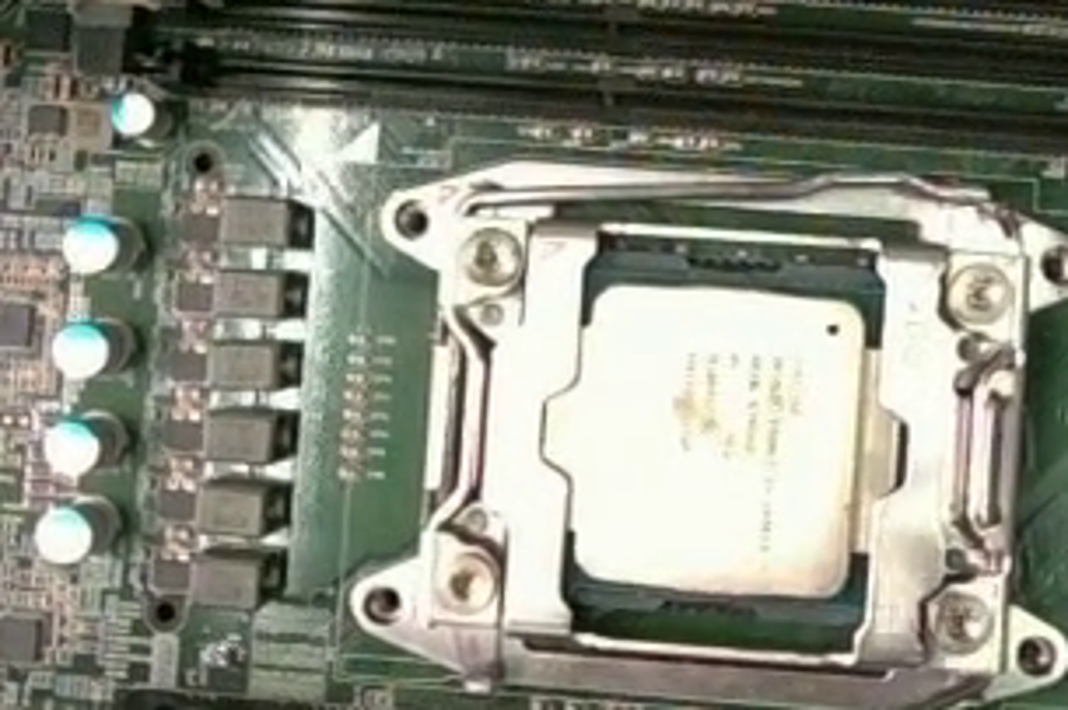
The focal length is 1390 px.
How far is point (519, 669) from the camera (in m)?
0.199
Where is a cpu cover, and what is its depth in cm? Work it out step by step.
Pixel: (484, 428)
Edge pixels: (430, 424), (1021, 456)
Span in the image = sqrt((1021 - 430)^2 + (456 - 424)^2) = 592 px
Physical span ≈ 8.4 cm
Distance = focal length * physical span / span in the image = 1390 * 8.4 / 592 = 19.7 cm
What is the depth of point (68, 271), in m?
0.205
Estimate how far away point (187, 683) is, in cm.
20.2
